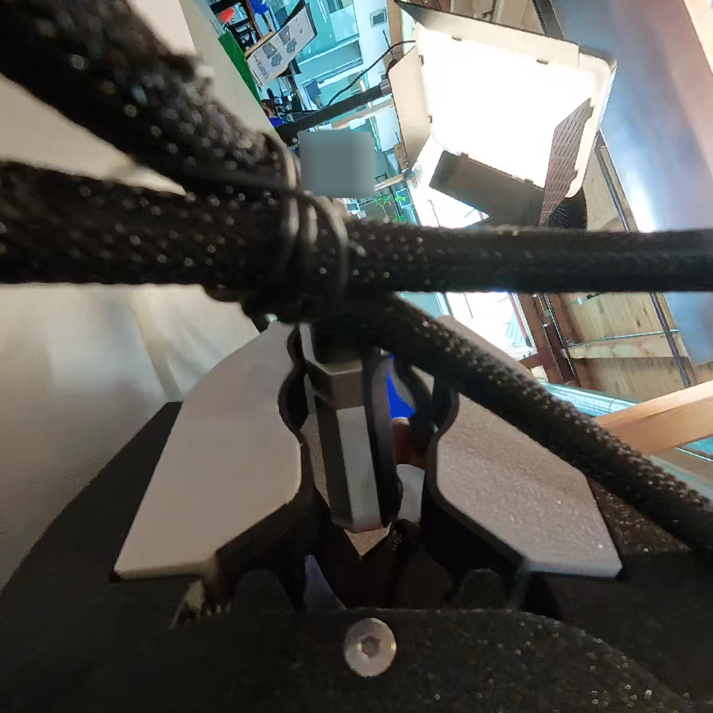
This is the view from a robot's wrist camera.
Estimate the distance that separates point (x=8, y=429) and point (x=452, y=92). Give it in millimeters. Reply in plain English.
Point (x=8, y=429) and point (x=452, y=92) are 704 mm apart.
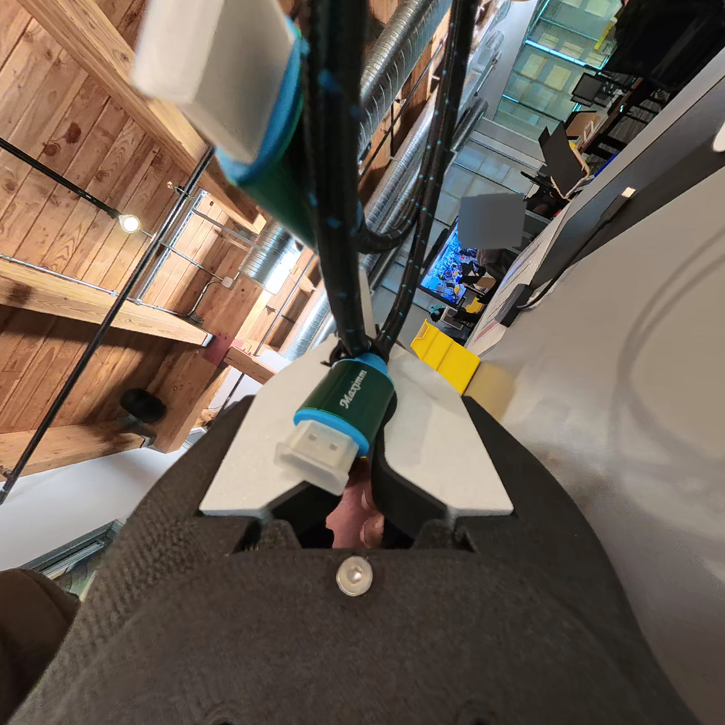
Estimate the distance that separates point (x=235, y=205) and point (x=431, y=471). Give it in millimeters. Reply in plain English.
Point (x=235, y=205) and point (x=431, y=471) are 2951 mm apart.
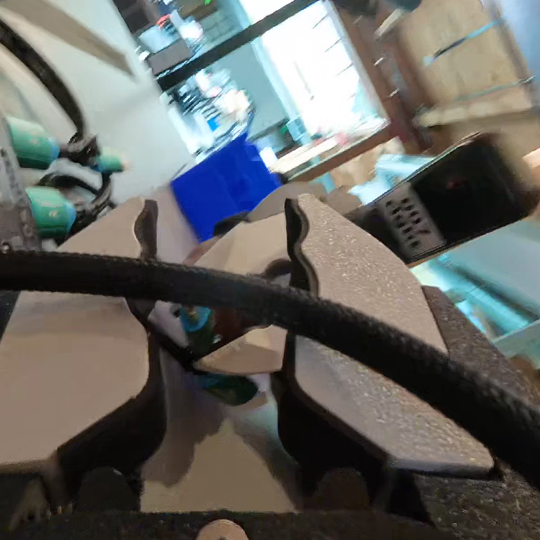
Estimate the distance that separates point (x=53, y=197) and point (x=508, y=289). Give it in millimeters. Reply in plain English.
Point (x=53, y=197) and point (x=508, y=289) are 4214 mm apart.
